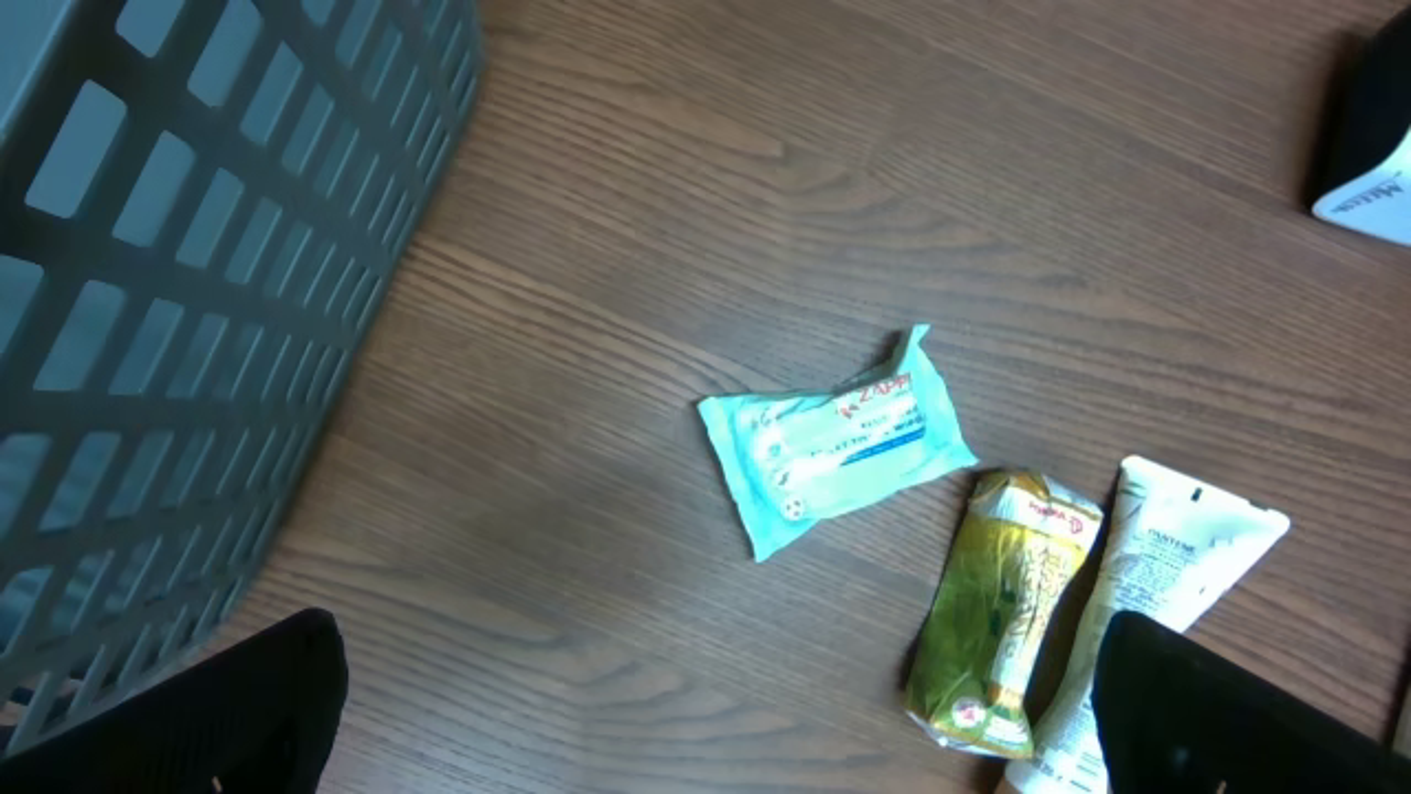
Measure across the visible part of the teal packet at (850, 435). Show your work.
True size ≈ 12.1 cm
Edge pixels: (728, 482), (948, 398)
Apparent size = √((948 − 728)² + (482 − 398)²) = 235 px
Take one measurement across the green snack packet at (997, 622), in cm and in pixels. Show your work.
True size ≈ 13.6 cm
Edge pixels: (961, 747), (1041, 474)
Apparent size = √((1041 − 961)² + (747 − 474)²) = 284 px
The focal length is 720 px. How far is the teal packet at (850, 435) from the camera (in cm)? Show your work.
Distance = focal length × true size / apparent size = 720 × 12.1 / 235 = 37.1 cm
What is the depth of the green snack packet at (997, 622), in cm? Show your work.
Distance = focal length × true size / apparent size = 720 × 13.6 / 284 = 34.5 cm
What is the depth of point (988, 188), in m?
0.40
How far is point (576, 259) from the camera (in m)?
0.37
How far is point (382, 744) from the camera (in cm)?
35.3
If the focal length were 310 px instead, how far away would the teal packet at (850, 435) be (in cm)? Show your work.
Distance = focal length × true size / apparent size = 310 × 12.1 / 235 = 16.0 cm
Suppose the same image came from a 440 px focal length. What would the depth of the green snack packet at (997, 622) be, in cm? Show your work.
Distance = focal length × true size / apparent size = 440 × 13.6 / 284 = 21.1 cm
